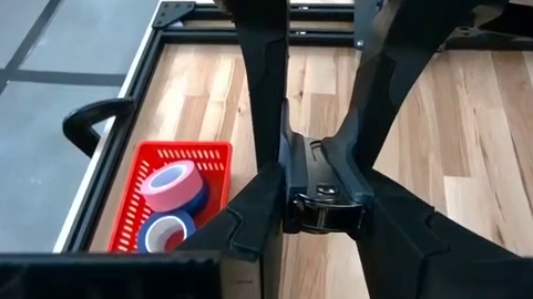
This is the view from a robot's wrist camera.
Prompt: the pink tape roll at (173,186) how wide
Use inches. Answer in JSON.
Response: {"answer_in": 2.4}

Prompt: The blue tape roll at (165,223) — depth? Use inches. Answer in JSON.
Response: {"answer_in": 14.8}

Prompt: Camera-to-pink tape roll at (173,186) range? Use inches. Answer in JSON.
Response: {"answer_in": 14.4}

